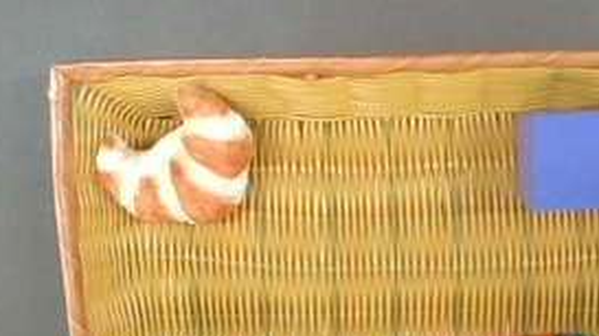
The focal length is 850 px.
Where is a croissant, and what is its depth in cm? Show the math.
Position in the image: (189, 178)
Opposite edges: (122, 205), (244, 123)
Size in the image = √((244 − 122)² + (205 − 123)²) = 147 px
Real size ≈ 9.6 cm
Depth = focal length × real size ÷ size in the image = 850 × 9.6 ÷ 147 = 55.5 cm
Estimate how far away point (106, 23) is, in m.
0.58
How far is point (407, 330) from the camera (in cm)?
60.0
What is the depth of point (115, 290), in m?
0.57
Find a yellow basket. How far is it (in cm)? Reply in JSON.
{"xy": [385, 247], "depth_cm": 59.5}
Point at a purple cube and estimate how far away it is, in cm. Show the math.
Position in the image: (573, 152)
Opposite edges: (572, 110), (572, 209)
Size in the image = 209 − 110 = 99 px
Real size ≈ 6.1 cm
Depth = focal length × real size ÷ size in the image = 850 × 6.1 ÷ 99 = 52.4 cm
